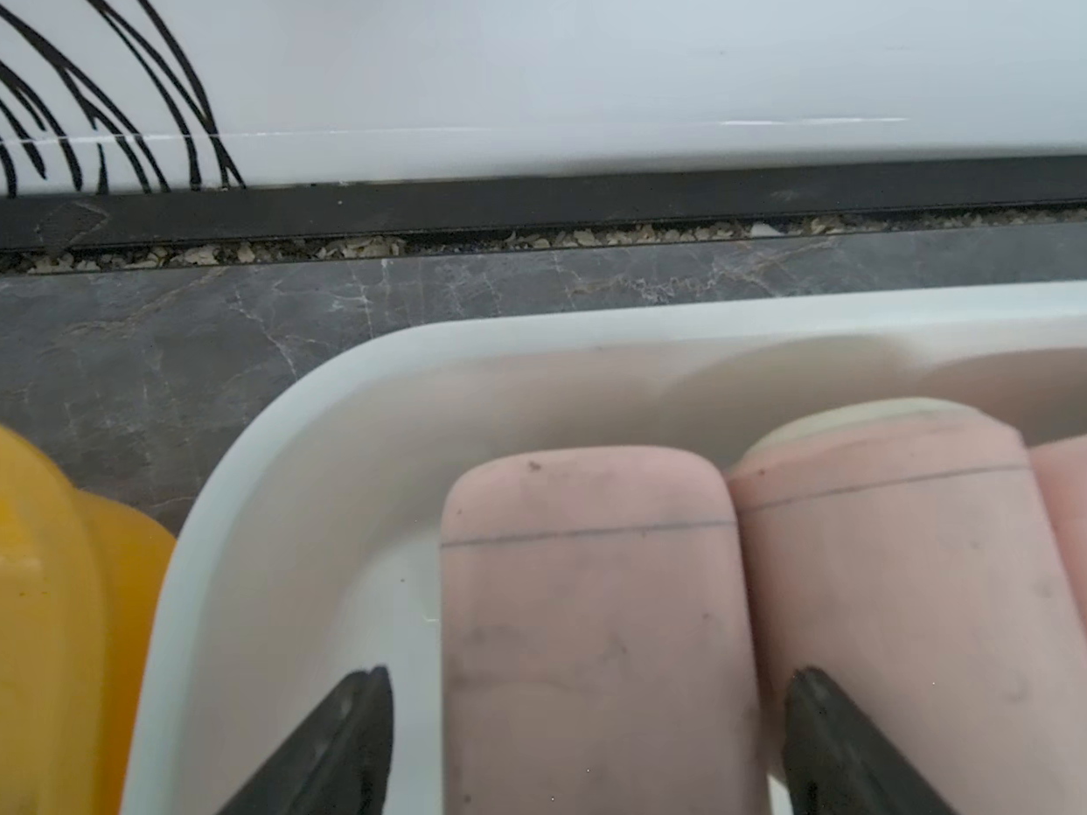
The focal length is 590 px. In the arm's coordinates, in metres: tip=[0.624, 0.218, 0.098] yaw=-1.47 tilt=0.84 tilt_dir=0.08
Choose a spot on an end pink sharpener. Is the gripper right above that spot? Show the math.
End pink sharpener: at (589, 569)
Spot straight below the gripper: (589, 699)
Error right in the image ≈ 0.000 m
Error up in the image ≈ 0.018 m
Image right, in the arm's axes = (cos(yaw), sin(yaw)) = (cos(-1.47), sin(-1.47)) = (0.101, -0.995)
Image up, in the arm's axes = (-sin(yaw), cos(yaw)) = (0.995, 0.101)
Move = error right · image right + error up · image up = 0.000 · (0.101, -0.995) + 0.018 · (0.995, 0.101) = (0.018, 0.002) m
New position = tip + move = (0.624, 0.218) + (0.018, 0.002) = (0.642, 0.220) m
Distance to move = √(0.018² + 0.002²) = 0.018 m
Lined up (within 0.02 m)? 0.018 < 0.02, so yes
